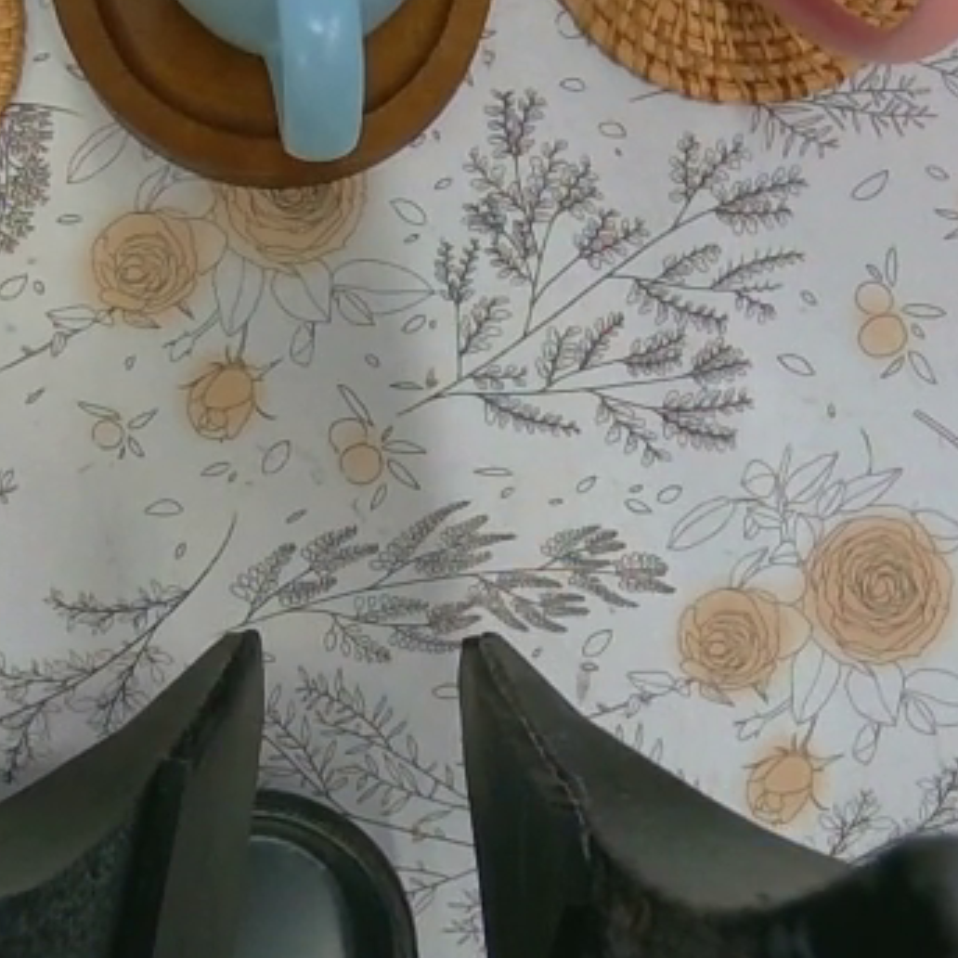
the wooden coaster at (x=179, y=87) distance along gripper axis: 17.0 cm
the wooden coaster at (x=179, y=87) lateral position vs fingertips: 4.6 cm to the left
